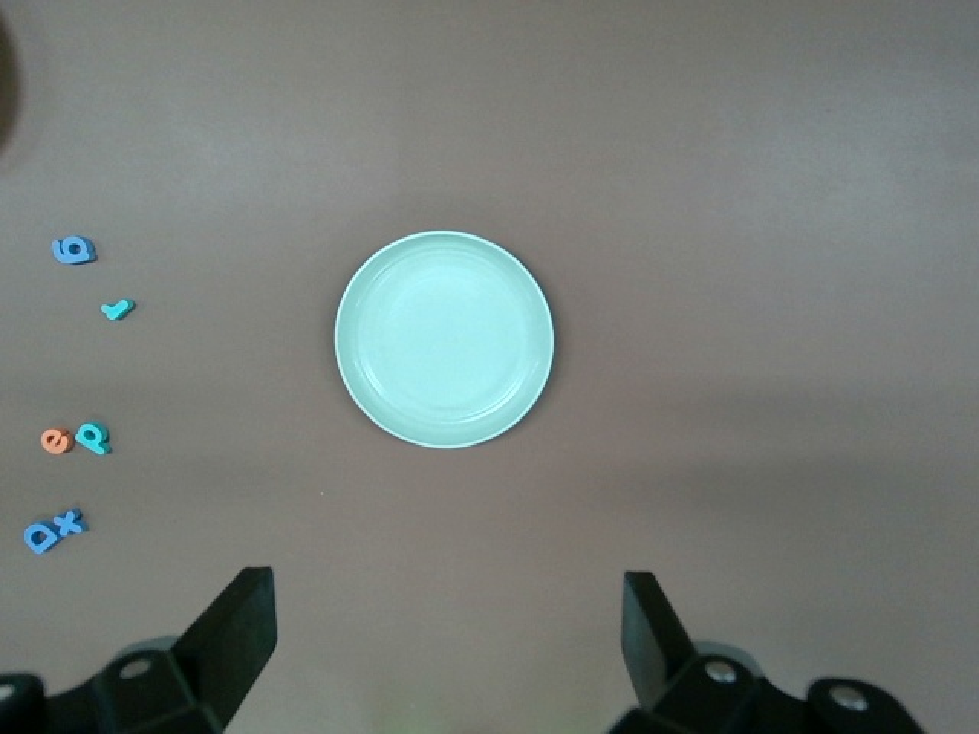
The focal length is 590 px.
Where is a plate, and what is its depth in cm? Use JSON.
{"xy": [444, 335], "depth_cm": 55.4}
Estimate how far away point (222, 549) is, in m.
0.61
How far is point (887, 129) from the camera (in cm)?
51.5
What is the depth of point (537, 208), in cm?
53.6
